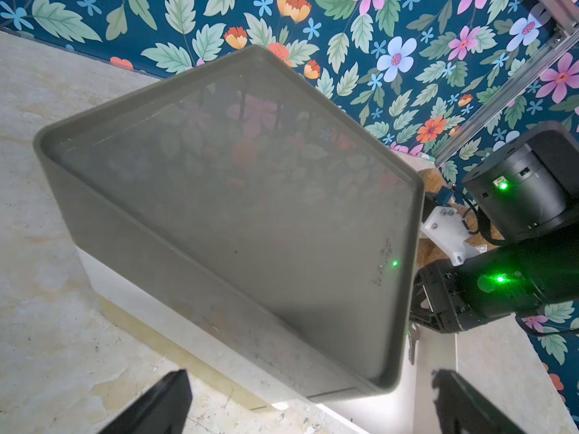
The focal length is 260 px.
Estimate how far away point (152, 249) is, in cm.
12.2
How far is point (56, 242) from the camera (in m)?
0.276
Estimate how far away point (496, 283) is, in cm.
21.4
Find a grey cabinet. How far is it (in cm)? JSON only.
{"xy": [238, 195], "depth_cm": 15.4}
